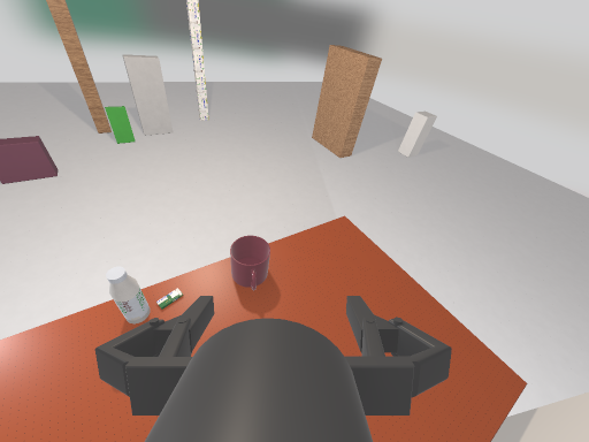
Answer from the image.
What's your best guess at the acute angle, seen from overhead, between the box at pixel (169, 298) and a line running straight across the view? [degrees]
~49 deg
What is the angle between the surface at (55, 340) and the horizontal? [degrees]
~0 deg
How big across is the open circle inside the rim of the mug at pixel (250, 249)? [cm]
~9.5 centimetres
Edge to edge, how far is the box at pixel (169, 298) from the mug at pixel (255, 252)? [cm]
~12.3 centimetres
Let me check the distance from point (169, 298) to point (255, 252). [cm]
~23.7 centimetres
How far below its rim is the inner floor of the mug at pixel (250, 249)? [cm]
~8.6 centimetres
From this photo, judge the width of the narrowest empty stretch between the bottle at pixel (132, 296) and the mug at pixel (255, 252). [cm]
~19.5 centimetres
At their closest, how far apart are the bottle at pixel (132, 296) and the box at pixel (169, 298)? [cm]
~1.6 centimetres
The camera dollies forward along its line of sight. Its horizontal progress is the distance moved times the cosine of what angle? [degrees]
~41 deg
